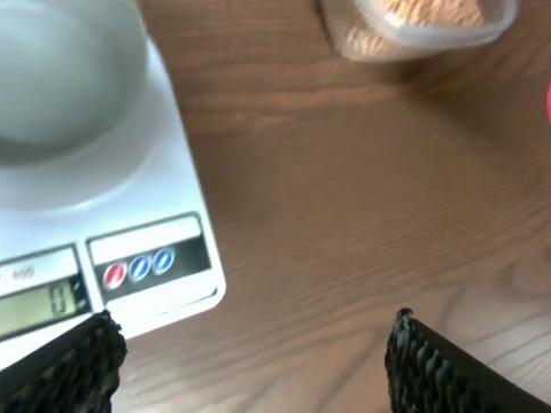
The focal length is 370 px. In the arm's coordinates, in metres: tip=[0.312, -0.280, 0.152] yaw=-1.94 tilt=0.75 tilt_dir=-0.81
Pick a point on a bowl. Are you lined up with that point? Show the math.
Bowl: pixel (15, 69)
Spot straight below the gripper: (168, 307)
Gap right in the picture ≈ -0.091 m
Gap up in the picture ≈ 0.124 m
Picture right, in the arm's axes = (cos(yaw), sin(yaw)) = (cos(-1.94), sin(-1.94)) = (-0.361, -0.933)
Picture up, in the arm's axes = (-sin(yaw), cos(yaw)) = (0.933, -0.361)
Move = gap right · picture right + gap up · picture up = -0.091 · (-0.361, -0.933) + 0.124 · (0.933, -0.361) = (0.149, 0.040) m
Goal = tip + move = (0.312, -0.280) + (0.149, 0.040) = (0.461, -0.240) m
Length of the move = √(0.149² + 0.040²) = 0.154 m
Lined up (within 0.02 m)? 0.154 ≥ 0.02, so no
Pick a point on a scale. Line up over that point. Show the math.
Scale: pixel (169, 172)
Spot straight below the gripper: (168, 307)
Gap right in the picture ≈ -0.006 m
Gap up in the picture ≈ 0.081 m
Picture right, in the arm's axes = (cos(yaw), sin(yaw)) = (cos(-1.94), sin(-1.94)) = (-0.361, -0.933)
Picture up, in the arm's axes = (-sin(yaw), cos(yaw)) = (0.933, -0.361)
Move = gap right · picture right + gap up · picture up = -0.006 · (-0.361, -0.933) + 0.081 · (0.933, -0.361) = (0.078, -0.024) m
Goal = tip + move = (0.312, -0.280) + (0.078, -0.024) = (0.390, -0.304) m
Length of the move = √(0.078² + (-0.024)²) = 0.082 m
Already lined up (within 0.02 m)? 0.082 ≥ 0.02, so no
